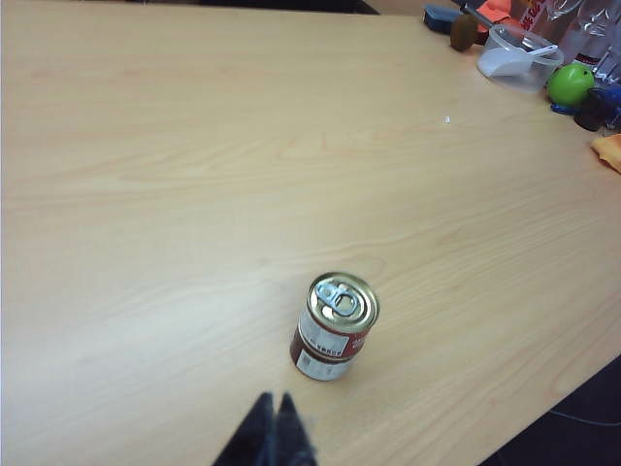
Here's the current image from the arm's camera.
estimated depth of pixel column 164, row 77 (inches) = 24.7
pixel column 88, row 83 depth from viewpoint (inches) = 22.5
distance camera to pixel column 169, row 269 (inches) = 15.7
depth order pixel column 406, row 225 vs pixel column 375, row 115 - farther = pixel column 375, row 115
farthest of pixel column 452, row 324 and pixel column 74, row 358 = pixel column 452, row 324
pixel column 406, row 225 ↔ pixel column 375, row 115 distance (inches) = 10.1
